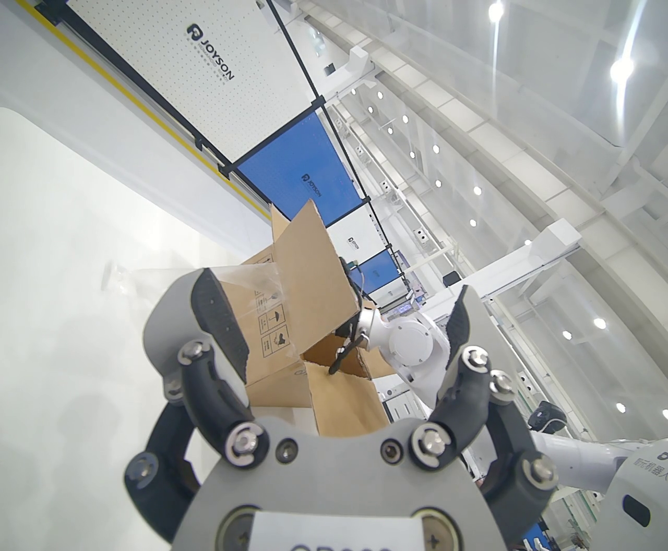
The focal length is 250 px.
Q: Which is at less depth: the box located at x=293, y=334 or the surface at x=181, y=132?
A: The box located at x=293, y=334.
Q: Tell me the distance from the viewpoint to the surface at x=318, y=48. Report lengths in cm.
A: 963.7 cm.
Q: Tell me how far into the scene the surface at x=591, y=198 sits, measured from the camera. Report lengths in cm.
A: 641.9 cm.
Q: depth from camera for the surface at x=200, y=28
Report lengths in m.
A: 1.536 m.
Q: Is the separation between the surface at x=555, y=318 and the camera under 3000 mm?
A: No.
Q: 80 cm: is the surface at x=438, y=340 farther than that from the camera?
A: No.
